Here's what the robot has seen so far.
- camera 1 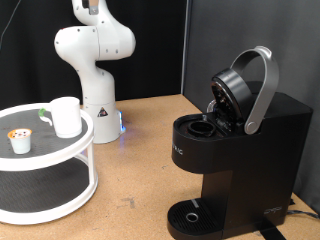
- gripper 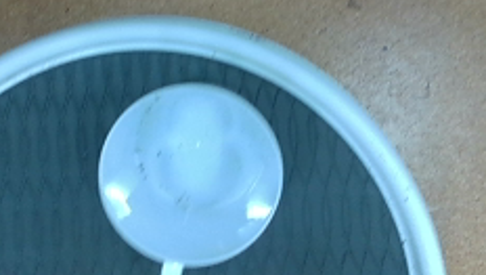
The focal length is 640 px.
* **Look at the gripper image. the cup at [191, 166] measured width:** 7.2 cm
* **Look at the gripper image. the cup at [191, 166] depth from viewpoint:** 32.3 cm
